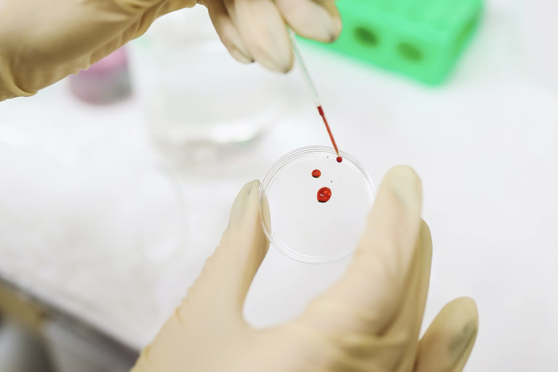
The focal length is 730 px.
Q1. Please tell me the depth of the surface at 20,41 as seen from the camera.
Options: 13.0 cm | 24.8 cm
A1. 24.8 cm

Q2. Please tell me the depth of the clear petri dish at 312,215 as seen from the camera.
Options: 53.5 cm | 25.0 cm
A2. 25.0 cm

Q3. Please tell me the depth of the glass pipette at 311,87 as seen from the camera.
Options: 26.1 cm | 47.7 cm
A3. 26.1 cm

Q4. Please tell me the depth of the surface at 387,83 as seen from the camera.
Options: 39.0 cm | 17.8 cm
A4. 39.0 cm

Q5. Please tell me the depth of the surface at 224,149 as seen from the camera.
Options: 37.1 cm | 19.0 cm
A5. 37.1 cm

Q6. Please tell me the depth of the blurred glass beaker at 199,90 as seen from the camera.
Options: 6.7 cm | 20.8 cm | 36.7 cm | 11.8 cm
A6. 36.7 cm

